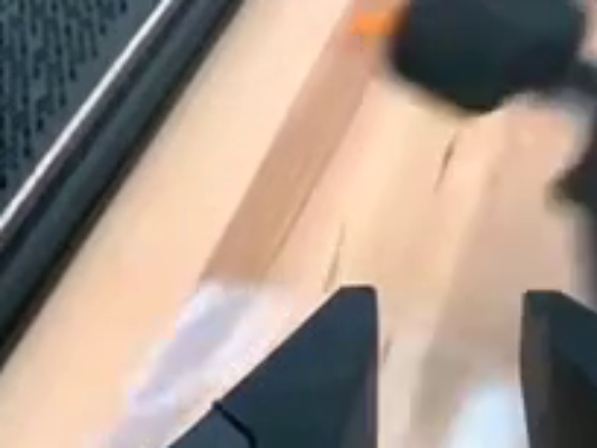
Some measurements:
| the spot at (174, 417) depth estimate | 30.8cm |
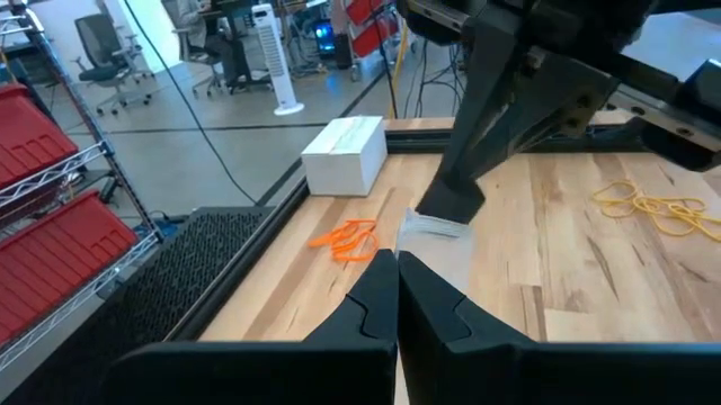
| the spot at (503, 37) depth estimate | 16.7cm |
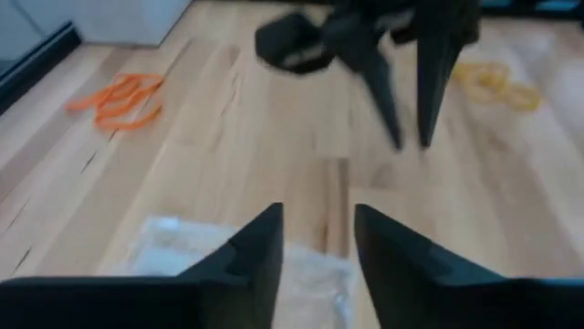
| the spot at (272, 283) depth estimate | 8.4cm |
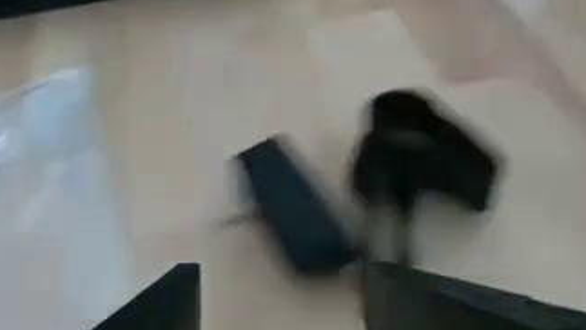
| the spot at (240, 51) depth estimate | 27.8cm |
